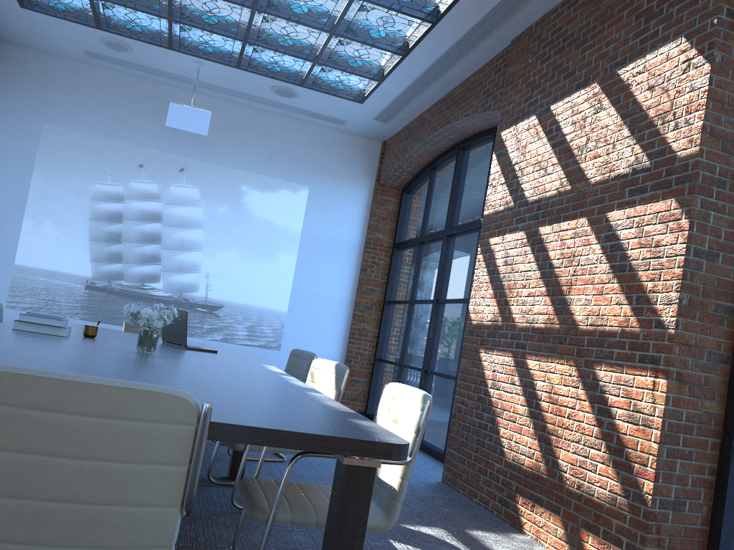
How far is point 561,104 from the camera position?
4.75 m

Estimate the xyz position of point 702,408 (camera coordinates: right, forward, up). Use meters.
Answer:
(1.77, 3.34, -0.57)

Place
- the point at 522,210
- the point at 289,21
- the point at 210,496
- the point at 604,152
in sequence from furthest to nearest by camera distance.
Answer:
the point at 289,21 → the point at 522,210 → the point at 604,152 → the point at 210,496

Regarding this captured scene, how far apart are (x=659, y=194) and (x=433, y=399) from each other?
13.3 feet

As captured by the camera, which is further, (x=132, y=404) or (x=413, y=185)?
(x=413, y=185)

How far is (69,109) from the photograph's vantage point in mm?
8076

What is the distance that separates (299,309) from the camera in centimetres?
893

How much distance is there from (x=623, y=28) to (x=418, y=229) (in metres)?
4.60

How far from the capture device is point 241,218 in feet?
28.5

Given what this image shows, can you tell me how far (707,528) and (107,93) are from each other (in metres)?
8.07

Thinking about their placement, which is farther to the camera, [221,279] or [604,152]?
[221,279]

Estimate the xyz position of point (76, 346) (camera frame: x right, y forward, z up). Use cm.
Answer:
(-152, 333, -24)

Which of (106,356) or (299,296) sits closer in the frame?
(106,356)

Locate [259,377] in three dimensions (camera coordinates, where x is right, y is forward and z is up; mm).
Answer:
(-563, 3334, -407)

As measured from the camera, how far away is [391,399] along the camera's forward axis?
9.76 ft

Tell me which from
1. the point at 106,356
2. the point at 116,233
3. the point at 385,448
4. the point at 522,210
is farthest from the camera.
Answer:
the point at 116,233

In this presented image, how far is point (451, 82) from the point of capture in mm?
6878

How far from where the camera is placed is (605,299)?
12.7 ft

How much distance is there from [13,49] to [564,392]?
7771 millimetres

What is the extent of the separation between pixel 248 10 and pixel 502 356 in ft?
13.3

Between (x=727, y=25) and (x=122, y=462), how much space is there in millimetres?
3696

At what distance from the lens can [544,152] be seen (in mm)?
4864

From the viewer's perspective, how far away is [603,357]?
3791 millimetres
